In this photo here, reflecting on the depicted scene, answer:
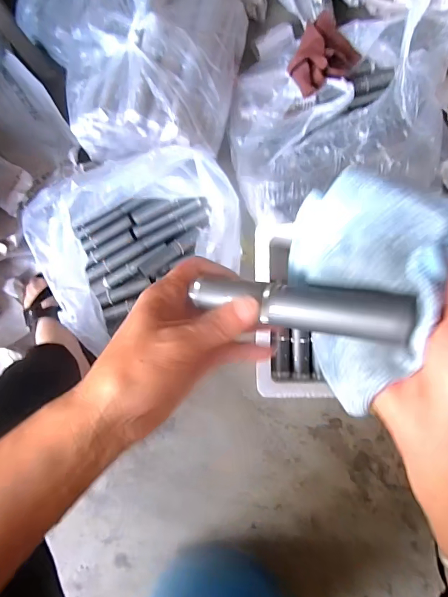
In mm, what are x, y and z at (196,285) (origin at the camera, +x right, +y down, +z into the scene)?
(-19, -9, 267)

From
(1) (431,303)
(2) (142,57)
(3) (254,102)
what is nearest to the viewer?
(1) (431,303)

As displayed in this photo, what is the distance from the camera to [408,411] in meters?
0.227

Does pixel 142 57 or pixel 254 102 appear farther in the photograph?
pixel 254 102

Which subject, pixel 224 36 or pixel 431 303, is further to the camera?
pixel 224 36

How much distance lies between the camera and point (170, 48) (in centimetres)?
62.0

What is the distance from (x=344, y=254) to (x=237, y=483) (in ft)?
1.831

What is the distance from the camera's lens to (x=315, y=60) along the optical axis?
0.632 m

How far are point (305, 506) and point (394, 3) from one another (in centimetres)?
84.1

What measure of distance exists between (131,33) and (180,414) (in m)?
0.628

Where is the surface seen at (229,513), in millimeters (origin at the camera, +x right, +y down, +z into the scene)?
(8, 356, 683)

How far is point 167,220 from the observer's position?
71.3 centimetres

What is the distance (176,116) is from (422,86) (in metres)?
0.390

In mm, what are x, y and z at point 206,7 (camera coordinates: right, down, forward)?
(-30, -489, 651)

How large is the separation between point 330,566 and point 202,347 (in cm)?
61.8

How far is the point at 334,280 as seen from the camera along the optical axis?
25.3 cm

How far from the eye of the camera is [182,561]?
62.3 cm

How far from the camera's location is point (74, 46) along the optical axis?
65.2cm

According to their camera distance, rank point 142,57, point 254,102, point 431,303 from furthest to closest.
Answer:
point 254,102
point 142,57
point 431,303

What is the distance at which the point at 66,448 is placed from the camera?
225 mm

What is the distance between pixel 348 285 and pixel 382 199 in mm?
55

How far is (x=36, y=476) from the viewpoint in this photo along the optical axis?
0.222 m

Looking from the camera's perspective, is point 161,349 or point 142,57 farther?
point 142,57
